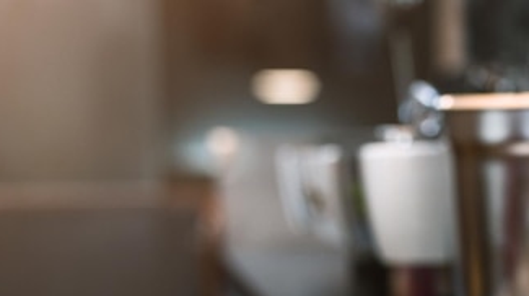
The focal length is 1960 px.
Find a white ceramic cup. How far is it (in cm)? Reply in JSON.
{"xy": [409, 200], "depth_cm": 127.1}
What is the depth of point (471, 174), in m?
1.162
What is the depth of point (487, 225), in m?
1.156
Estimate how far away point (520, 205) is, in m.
1.147
